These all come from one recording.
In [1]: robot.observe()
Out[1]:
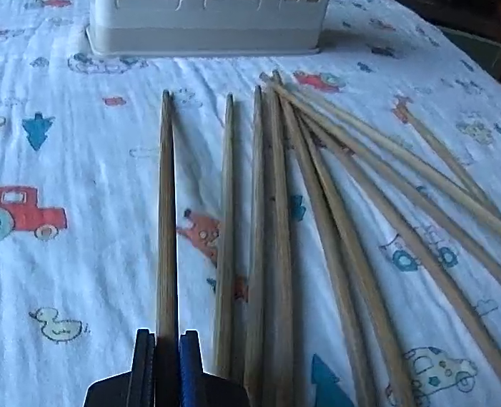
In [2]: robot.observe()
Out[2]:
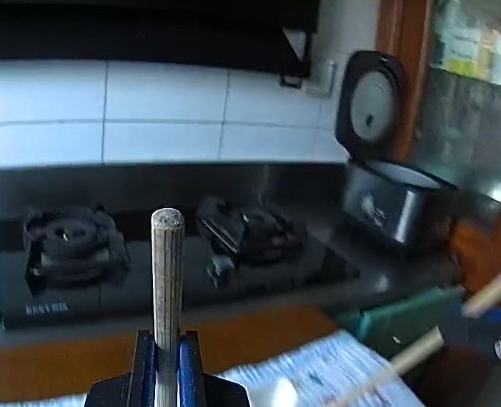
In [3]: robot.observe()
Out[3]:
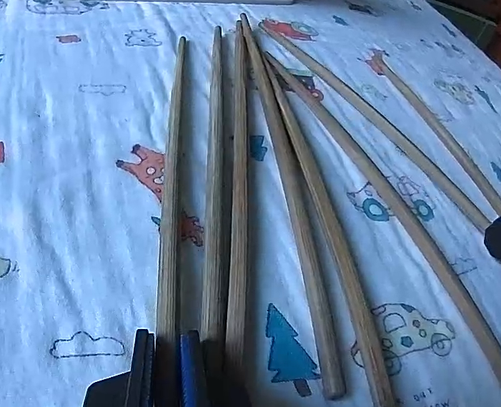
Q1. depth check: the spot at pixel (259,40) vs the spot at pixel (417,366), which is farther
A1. The spot at pixel (259,40).

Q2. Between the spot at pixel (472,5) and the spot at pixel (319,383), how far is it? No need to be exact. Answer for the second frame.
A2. Approximately 114cm.

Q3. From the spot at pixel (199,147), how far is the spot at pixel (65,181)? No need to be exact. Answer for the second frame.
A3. Approximately 37cm.

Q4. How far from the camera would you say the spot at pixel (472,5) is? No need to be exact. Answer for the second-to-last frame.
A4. Approximately 110cm.

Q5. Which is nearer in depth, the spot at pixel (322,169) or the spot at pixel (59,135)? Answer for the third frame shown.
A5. The spot at pixel (59,135).

